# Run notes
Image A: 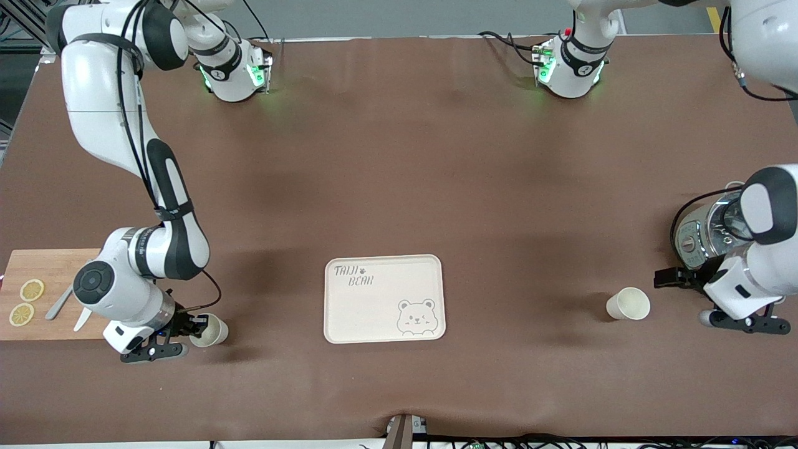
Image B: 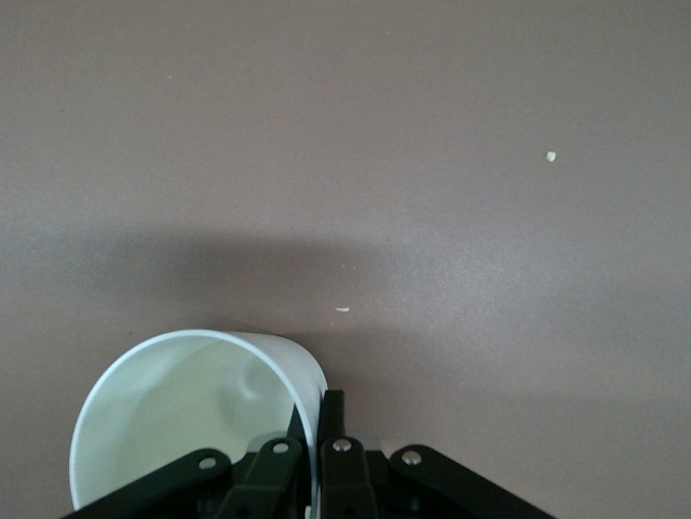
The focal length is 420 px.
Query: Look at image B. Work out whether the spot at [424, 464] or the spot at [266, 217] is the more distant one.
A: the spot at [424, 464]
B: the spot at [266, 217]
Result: B
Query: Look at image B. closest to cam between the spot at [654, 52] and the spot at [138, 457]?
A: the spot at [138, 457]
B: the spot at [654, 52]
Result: A
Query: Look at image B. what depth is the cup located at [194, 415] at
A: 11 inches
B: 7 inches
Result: B
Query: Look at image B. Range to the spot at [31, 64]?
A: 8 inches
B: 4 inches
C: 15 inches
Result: A
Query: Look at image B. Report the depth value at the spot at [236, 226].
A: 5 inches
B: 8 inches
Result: B
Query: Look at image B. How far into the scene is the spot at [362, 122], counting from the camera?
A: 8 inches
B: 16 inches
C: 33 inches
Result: A
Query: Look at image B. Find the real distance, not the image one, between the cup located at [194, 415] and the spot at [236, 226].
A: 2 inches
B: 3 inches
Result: B
